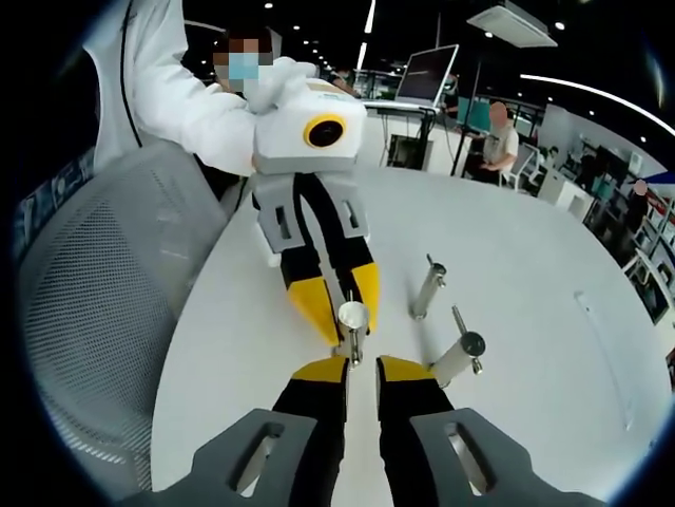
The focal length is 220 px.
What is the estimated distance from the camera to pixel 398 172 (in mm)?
515

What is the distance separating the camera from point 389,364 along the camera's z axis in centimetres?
9.8

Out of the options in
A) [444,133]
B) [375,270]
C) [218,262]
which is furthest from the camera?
[444,133]

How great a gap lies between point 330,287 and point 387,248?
97mm

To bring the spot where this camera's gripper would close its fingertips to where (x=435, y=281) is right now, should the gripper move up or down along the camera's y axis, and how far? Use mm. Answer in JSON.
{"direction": "up", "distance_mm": 44}

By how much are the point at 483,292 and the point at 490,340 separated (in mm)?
70

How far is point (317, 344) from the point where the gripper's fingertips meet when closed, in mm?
63

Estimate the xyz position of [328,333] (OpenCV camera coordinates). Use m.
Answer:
(-0.013, 0.045, 0.132)

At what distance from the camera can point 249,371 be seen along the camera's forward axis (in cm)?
15.2

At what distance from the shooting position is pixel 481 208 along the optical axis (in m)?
0.423

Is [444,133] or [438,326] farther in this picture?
[444,133]

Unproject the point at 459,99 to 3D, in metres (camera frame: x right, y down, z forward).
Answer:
(0.917, -1.337, 1.371)

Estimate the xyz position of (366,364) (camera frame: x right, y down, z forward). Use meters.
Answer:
(0.013, 0.086, 0.168)

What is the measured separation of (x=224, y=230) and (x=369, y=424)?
0.311 meters

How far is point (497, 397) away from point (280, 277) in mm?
250

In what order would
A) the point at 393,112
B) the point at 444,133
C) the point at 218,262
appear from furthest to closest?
the point at 444,133 > the point at 393,112 > the point at 218,262

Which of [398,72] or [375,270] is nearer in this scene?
[375,270]

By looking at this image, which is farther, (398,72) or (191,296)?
(398,72)

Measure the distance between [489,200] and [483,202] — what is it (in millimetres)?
43

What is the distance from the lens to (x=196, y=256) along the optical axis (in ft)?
0.837

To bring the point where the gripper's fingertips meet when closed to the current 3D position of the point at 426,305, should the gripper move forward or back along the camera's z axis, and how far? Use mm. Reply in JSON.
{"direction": "forward", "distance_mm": 68}

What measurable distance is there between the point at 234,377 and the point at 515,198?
0.773 metres

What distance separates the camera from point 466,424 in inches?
1.93

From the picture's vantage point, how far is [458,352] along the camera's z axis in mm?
121

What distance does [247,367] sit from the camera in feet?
0.507

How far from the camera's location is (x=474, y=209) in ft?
1.345

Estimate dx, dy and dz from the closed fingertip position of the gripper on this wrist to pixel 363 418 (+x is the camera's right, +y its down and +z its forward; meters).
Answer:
(0.006, 0.054, 0.008)
